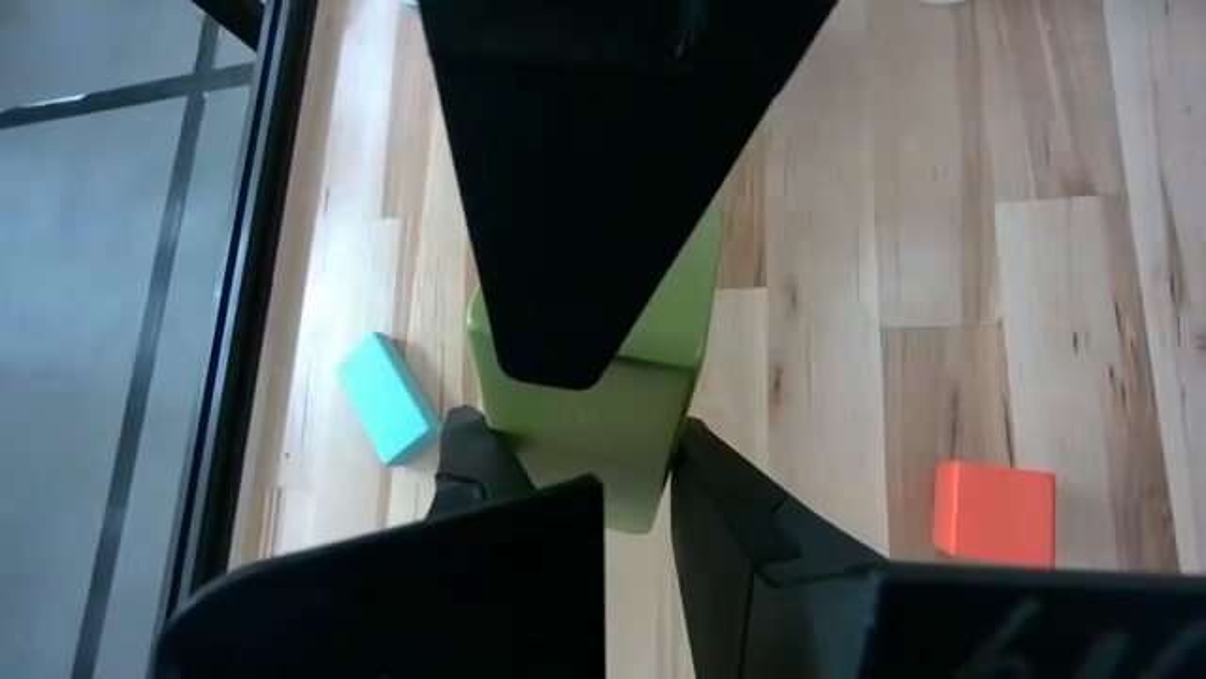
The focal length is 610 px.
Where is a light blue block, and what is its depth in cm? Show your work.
Location: (400, 421)
Edges: (356, 414), (418, 381)
Span in the image = √((418 − 356)² + (414 − 381)²) = 70 px
Actual span ≈ 3.3 cm
Distance = focal length × actual span ÷ span in the image = 610 × 3.3 ÷ 70 = 28.8 cm
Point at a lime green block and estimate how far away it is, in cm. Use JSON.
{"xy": [605, 430], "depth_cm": 8.7}
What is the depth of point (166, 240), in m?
1.694
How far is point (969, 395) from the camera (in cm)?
22.4
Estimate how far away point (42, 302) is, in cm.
181.1
